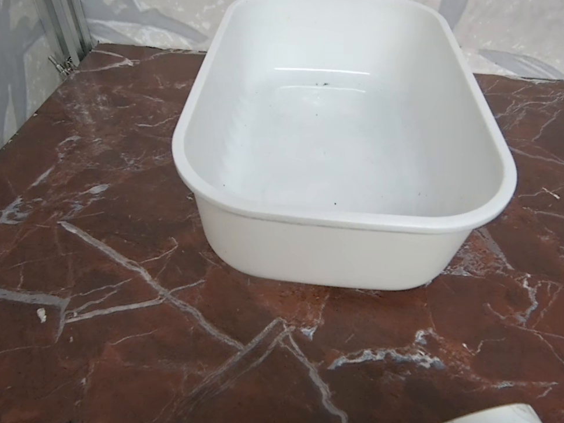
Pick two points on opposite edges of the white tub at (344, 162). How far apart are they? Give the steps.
True size ≈ 16.2 cm
Opposite edges: (176, 126), (509, 152)
Apparent size = √((509 − 176)² + (152 − 126)²) = 334 px
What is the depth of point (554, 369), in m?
0.189
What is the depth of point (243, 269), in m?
0.205
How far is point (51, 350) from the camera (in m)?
0.191
